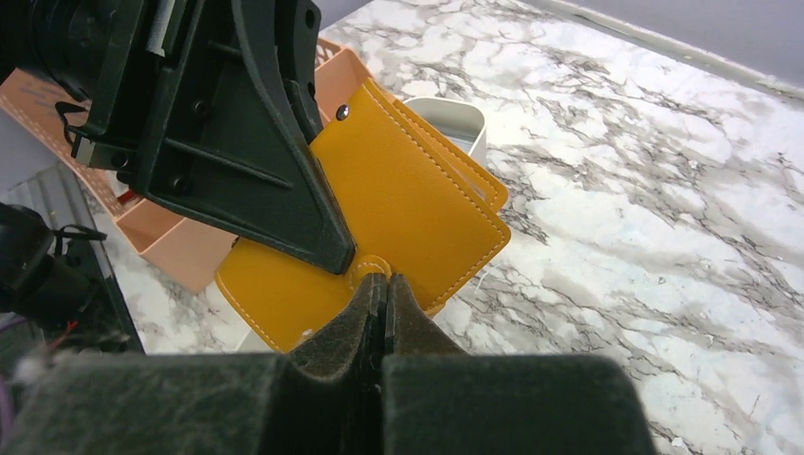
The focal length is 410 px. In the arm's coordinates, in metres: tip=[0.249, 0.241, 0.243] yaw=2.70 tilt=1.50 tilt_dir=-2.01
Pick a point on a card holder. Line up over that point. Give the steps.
Card holder: at (420, 198)
Spot straight below the gripper: (443, 417)
Gap right in the image ≈ 0.014 m (measured in the arm's xy plane; from this camera angle, the point appears left of the landing spot)
Gap up in the image ≈ 0.024 m
Image right, in the arm's axes = (cos(yaw), sin(yaw)) = (cos(2.70), sin(2.70)) = (-0.904, 0.427)
Image up, in the arm's axes = (-sin(yaw), cos(yaw)) = (-0.427, -0.904)
Move = gap right · image right + gap up · image up = 0.014 · (-0.904, 0.427) + 0.024 · (-0.427, -0.904) = (-0.023, -0.016) m
New position = tip + move = (0.249, 0.241) + (-0.023, -0.016) = (0.226, 0.225) m
Length of the move = √((-0.023)² + (-0.016)²) = 0.028 m
Lined up to begin with (within 0.02 m)? 0.028 ≥ 0.02, so no
